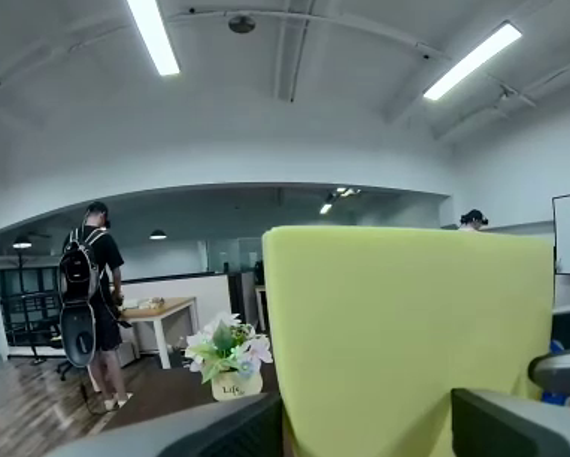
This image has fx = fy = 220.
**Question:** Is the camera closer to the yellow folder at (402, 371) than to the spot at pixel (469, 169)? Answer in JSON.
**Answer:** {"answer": true}

